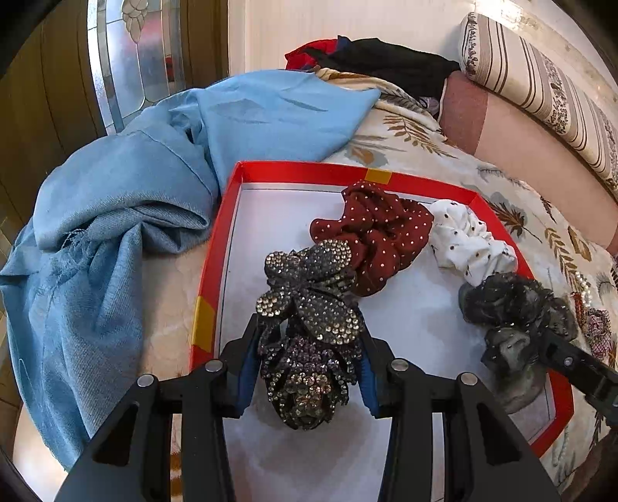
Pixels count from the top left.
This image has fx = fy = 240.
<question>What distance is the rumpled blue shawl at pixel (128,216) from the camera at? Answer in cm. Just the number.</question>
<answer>12.3</answer>
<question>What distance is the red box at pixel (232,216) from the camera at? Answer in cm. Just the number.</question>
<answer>17.0</answer>
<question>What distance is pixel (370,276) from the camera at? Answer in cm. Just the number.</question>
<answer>12.8</answer>
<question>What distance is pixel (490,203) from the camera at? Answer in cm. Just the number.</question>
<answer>26.9</answer>
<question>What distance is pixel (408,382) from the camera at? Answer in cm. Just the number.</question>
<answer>6.6</answer>
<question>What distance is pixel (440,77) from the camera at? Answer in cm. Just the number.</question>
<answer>43.0</answer>
